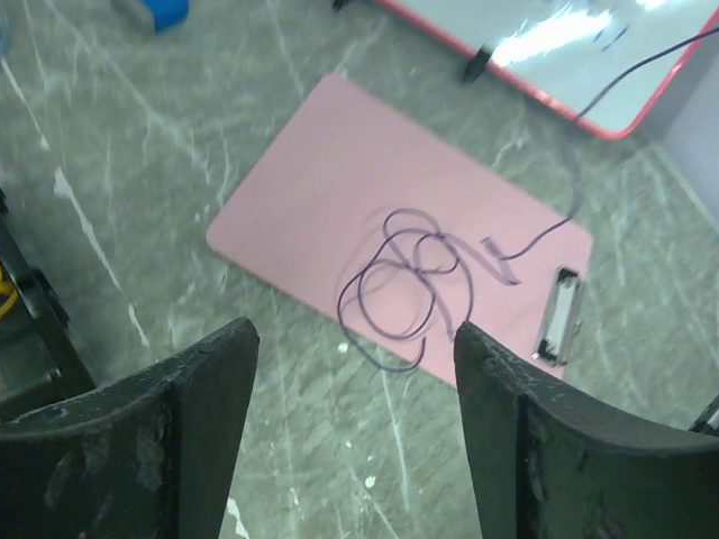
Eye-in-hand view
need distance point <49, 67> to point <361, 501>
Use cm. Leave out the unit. 39.4
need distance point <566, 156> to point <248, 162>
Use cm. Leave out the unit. 34.2
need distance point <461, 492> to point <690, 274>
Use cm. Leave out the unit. 36.7
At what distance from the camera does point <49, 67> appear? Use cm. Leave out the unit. 37.5
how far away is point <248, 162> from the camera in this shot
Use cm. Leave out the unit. 39.7
